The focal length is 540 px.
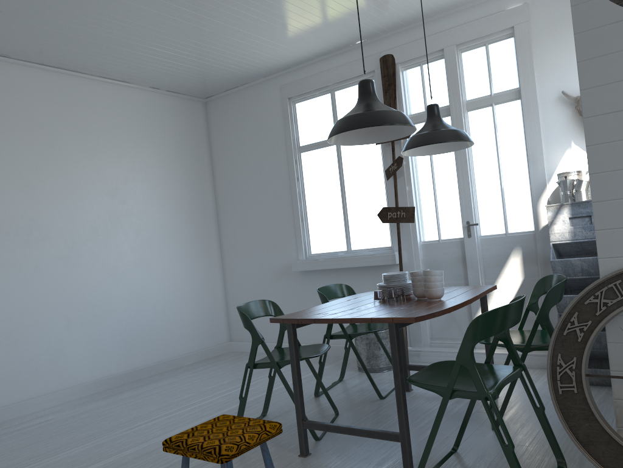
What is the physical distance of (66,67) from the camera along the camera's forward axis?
20.0 ft

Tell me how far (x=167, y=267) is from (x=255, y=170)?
1.75 metres

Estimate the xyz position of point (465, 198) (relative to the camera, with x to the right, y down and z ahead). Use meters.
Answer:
(1.61, -0.47, 5.63)

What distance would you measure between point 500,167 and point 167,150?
425 centimetres

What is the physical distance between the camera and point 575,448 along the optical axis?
129 inches

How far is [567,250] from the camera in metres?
4.62

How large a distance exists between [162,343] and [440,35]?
16.1ft

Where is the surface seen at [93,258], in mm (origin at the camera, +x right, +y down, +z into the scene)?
(-2518, 164, 6227)

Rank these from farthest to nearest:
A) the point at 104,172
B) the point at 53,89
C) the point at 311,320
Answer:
the point at 104,172, the point at 53,89, the point at 311,320

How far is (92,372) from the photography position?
20.0ft

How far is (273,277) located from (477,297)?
3857mm

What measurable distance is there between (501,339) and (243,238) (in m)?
4.88

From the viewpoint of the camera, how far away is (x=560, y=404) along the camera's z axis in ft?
9.32

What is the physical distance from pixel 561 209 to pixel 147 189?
4.85m

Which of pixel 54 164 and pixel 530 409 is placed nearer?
pixel 530 409

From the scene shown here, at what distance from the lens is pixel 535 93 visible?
16.9ft

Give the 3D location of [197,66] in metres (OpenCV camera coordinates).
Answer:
(-1.37, -2.13, 6.49)

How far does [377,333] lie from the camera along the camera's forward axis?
17.4ft

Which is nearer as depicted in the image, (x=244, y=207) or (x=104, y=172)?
(x=104, y=172)

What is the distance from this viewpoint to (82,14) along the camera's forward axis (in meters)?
4.86

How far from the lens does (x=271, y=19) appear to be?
5.37m

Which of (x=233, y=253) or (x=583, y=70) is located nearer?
(x=583, y=70)

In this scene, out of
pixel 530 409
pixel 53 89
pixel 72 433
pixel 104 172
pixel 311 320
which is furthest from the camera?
pixel 104 172
